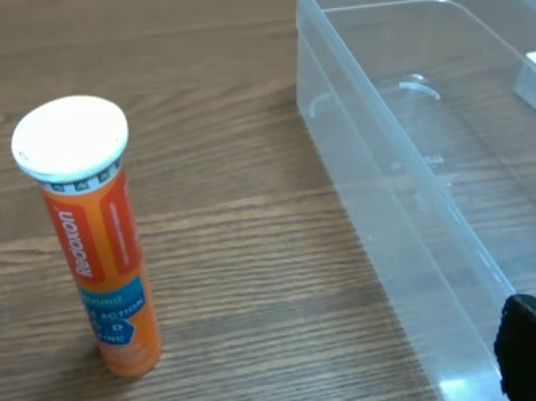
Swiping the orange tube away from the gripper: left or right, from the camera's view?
Left
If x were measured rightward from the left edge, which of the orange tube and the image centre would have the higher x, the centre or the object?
The centre
